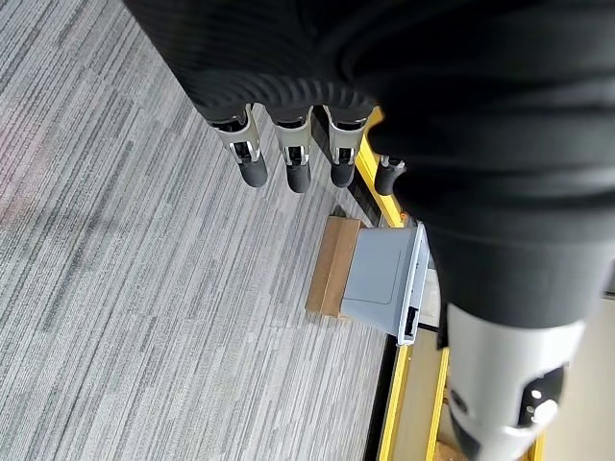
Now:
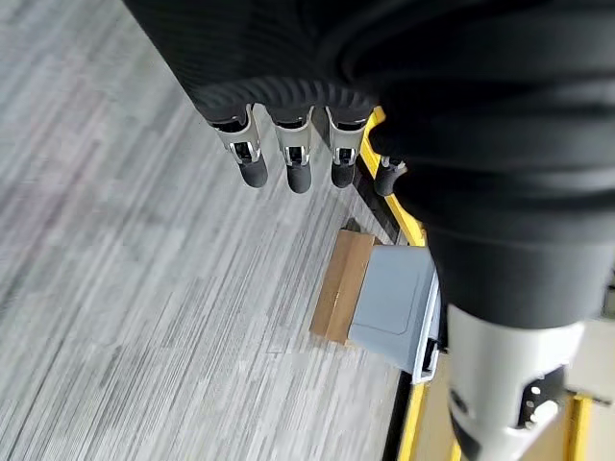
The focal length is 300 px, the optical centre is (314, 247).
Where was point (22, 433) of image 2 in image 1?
[80, 391]
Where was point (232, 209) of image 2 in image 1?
[238, 199]
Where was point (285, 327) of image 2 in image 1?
[285, 304]
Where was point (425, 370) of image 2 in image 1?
[407, 334]
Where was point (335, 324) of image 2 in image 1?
[328, 299]
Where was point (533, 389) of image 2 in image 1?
on the gripper
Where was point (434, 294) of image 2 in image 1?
[414, 267]
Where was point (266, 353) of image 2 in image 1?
[270, 327]
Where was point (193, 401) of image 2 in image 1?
[212, 367]
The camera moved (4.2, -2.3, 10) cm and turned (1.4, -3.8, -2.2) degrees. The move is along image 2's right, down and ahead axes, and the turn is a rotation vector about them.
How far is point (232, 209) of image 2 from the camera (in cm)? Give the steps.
Same point in image 1: (238, 199)
Lens distortion: small
Without the rotation = (238, 199) rotated by (-1.4, 3.8, 2.2) degrees = (261, 205)
Parallax in x = 261 - 232 = 29 px
Pixels from centre = 261 - 314 = -53 px
Depth = (focal length * move right - pixels from centre * move ahead) / parallax = (300 * 4.2 - (-53) * 10) / 29 = (1260 - (-530)) / 29 = 1790 / 29 = 61.7 cm
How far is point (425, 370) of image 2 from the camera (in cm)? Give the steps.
Same point in image 1: (407, 334)
Lens distortion: small
Without the rotation = (407, 334) rotated by (-1.4, 3.8, 2.2) degrees = (426, 348)
Parallax in y = 348 - 370 = -22 px
Pixels from centre = 348 - 247 = 101 px
Depth = (focal length * move down - pixels from centre * move ahead) / parallax = (300 * (-2.3) - 101 * 10) / (-22) = (-690 - 1010) / (-22) = -1700 / (-22) = 77.3 cm
